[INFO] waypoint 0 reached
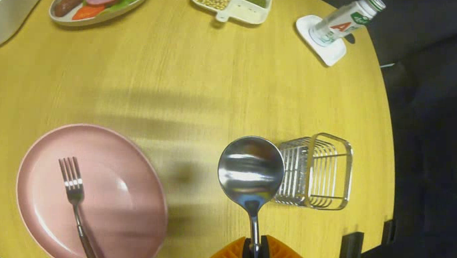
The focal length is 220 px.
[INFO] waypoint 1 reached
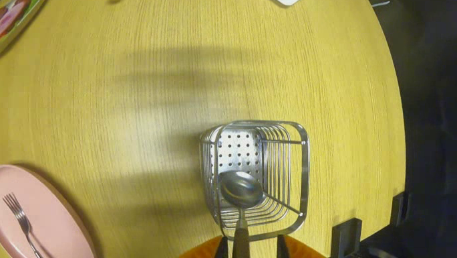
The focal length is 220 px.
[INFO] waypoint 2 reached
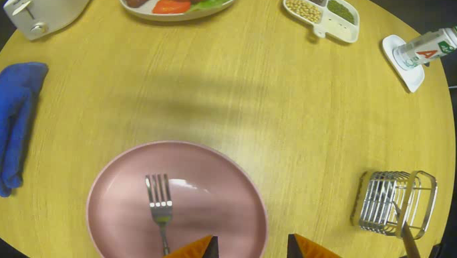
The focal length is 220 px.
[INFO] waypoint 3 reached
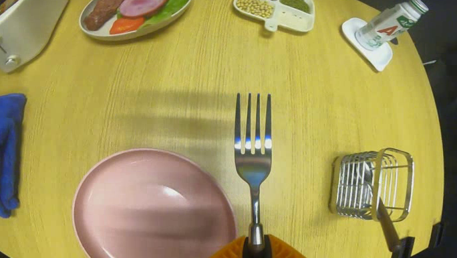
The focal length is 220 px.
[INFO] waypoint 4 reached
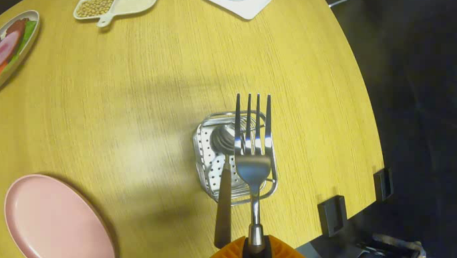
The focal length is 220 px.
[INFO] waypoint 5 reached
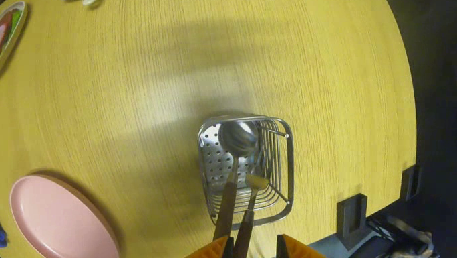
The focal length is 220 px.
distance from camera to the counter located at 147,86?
24.9 cm.
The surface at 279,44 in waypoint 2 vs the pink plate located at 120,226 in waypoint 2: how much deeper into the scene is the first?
Depth difference is 10.7 cm.
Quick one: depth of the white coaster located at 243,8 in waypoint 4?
Roughly 36.7 cm from the viewpoint.
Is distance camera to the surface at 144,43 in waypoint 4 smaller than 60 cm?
yes
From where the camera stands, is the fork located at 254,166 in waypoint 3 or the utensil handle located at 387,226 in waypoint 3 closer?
The fork is the nearer one.
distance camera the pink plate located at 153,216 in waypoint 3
The pink plate located at 153,216 in waypoint 3 sits about 23.5 cm away.
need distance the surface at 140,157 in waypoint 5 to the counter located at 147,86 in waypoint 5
9.7 cm or so.
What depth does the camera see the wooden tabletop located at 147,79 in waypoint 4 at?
30.6 cm or so.
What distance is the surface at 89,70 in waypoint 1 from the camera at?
The surface at 89,70 in waypoint 1 sits about 22.3 cm away.
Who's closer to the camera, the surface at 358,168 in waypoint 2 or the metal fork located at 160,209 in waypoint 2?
The metal fork located at 160,209 in waypoint 2 is closer to the camera.
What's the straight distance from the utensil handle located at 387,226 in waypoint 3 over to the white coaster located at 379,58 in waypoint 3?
Estimated: 41.9 cm.
